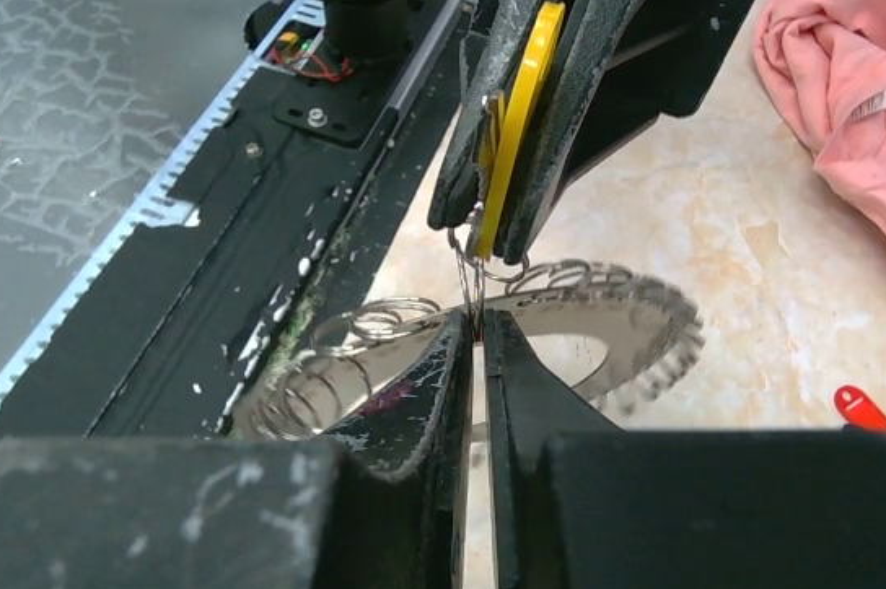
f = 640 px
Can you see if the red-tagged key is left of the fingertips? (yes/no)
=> no
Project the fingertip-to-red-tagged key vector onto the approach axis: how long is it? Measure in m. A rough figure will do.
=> 0.09
